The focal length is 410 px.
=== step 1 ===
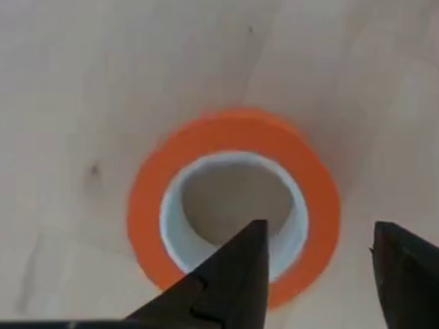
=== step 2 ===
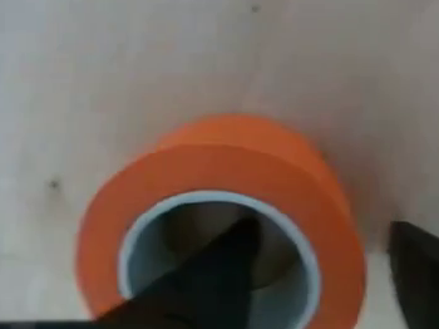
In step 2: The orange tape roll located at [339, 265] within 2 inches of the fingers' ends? Yep.
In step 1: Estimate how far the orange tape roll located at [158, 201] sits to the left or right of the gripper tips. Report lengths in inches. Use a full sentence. The left-right offset of the orange tape roll located at [158, 201] with respect to the end effector is 1.8 inches left.
